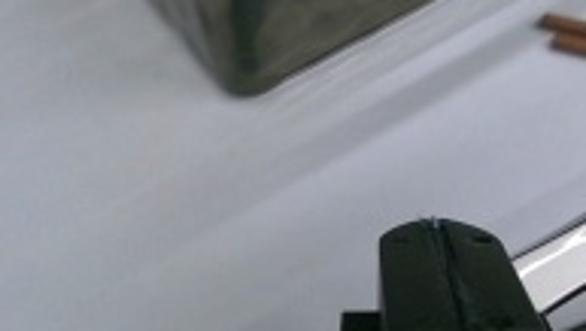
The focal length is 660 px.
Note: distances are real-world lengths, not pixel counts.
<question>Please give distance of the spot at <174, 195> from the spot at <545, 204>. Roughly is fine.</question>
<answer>10cm.</answer>
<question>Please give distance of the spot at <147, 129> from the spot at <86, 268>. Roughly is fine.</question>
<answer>4cm.</answer>
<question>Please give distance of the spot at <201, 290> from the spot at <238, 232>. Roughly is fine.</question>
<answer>2cm.</answer>
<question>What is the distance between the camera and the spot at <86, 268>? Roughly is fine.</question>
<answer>17cm.</answer>
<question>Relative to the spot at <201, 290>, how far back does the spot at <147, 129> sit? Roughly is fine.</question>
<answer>3cm.</answer>
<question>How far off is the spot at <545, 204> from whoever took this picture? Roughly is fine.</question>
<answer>17cm.</answer>
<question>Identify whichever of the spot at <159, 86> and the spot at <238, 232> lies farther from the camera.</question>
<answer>The spot at <159, 86>.</answer>
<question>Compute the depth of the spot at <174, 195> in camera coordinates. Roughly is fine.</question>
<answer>18cm.</answer>
